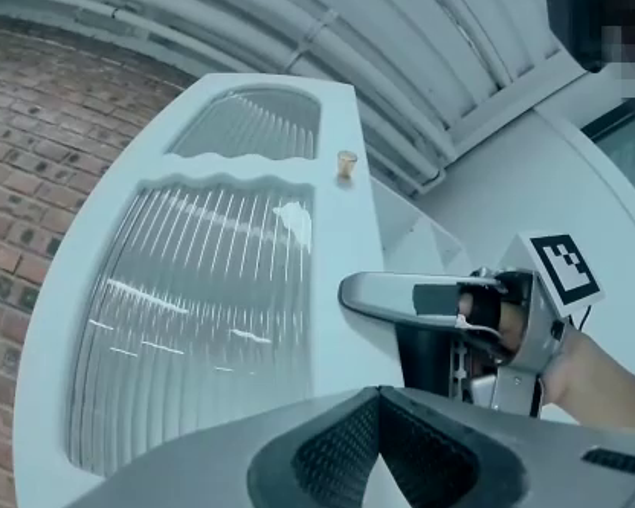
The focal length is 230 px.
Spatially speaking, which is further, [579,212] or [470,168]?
[470,168]

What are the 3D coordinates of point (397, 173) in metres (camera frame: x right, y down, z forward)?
(0.462, -0.496, 1.290)

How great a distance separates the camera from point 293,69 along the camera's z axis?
2.798ft

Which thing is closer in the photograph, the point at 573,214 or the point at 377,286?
the point at 377,286

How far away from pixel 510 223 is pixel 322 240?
4.093 feet

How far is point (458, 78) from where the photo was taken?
1.082 meters

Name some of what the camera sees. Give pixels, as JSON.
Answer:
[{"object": "white cabinet door", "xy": [202, 318]}, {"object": "small knob", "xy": [345, 165]}]

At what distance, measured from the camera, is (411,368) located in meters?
0.155

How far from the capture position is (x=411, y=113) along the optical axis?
0.964m

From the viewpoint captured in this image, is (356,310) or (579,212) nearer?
(356,310)

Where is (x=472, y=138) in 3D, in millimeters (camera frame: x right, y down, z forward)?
(942, -778, 1182)

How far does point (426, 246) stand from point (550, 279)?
0.580 m

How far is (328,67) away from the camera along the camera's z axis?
0.927 meters

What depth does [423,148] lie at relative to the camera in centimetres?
121.9

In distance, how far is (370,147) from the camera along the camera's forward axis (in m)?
1.173

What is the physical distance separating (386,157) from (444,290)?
1.281 metres

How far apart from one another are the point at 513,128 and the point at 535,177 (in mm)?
430

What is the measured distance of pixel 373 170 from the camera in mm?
1360
